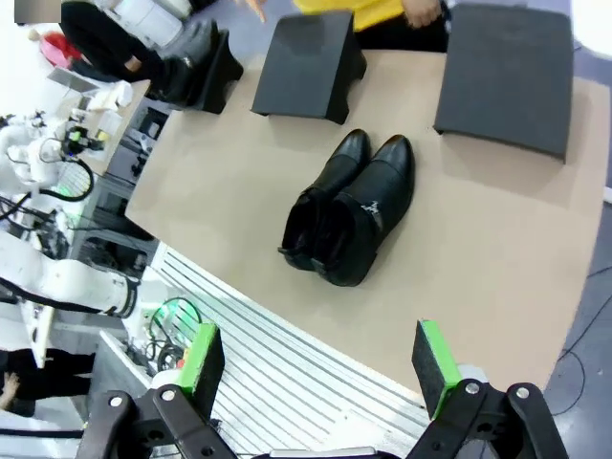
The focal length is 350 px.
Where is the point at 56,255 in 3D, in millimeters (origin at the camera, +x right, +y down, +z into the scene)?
(-1590, 126, 1799)

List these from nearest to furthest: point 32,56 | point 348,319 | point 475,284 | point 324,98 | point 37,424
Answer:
point 475,284 → point 348,319 → point 324,98 → point 37,424 → point 32,56

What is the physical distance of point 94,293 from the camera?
79.7cm

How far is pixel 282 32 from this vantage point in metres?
0.697

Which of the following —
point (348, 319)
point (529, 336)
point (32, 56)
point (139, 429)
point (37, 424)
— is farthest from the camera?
point (32, 56)

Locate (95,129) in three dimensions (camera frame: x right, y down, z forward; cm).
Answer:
(-138.4, -69.3, 189.4)

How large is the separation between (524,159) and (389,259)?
0.275 m

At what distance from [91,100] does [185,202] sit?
2111 mm

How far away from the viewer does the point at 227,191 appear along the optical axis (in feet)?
2.611

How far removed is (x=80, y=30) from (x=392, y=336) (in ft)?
7.211

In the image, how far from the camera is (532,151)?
0.451 m

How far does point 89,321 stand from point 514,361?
2.858 meters

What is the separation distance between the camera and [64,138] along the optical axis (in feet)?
2.773

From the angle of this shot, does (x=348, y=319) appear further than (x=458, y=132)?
Yes

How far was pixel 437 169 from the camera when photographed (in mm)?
540

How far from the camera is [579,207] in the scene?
0.400 m

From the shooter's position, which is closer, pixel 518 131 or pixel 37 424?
pixel 518 131

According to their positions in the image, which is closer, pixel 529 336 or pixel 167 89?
pixel 529 336

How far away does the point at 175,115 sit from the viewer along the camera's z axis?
105.6 cm

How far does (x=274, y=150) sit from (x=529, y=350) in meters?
0.626

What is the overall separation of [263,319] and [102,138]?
1.582 metres

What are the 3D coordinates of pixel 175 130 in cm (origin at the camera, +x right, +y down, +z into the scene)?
(-42.4, -33.8, 102.4)

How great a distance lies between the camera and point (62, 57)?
126.70 inches
